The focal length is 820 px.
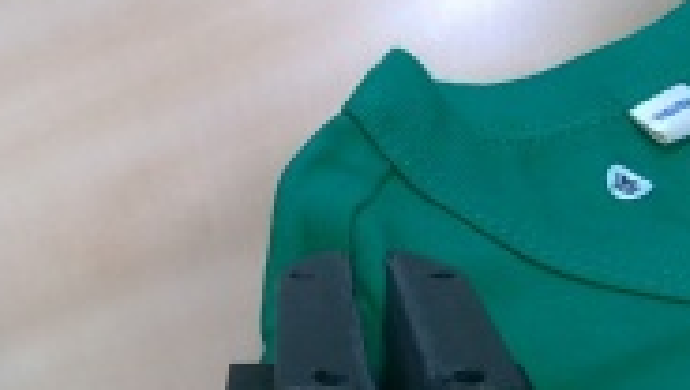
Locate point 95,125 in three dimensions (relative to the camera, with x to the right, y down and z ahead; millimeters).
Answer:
(-73, -20, 234)

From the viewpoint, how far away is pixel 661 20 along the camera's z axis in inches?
8.86

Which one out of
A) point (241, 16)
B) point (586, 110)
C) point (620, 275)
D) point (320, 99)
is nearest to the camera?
point (620, 275)

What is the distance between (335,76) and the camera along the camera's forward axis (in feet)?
0.789

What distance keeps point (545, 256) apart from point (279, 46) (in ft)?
0.360

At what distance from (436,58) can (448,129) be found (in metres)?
0.047

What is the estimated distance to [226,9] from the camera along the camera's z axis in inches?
10.28

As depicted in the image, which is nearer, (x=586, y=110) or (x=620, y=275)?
(x=620, y=275)

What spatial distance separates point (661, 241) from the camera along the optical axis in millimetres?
183

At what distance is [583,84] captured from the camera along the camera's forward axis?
0.215m

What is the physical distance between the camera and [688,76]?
0.216 metres

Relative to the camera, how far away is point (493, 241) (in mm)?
184

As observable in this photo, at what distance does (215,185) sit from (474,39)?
0.088m

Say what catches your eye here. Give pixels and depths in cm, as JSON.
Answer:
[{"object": "small white tag", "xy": [673, 114], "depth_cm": 20.6}]

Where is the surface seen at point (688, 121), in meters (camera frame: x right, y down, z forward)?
(0.082, -0.017, 0.204)

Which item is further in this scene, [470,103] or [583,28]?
[583,28]

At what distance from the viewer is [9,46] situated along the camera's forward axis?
0.258m

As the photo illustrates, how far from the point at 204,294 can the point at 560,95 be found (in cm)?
10.2
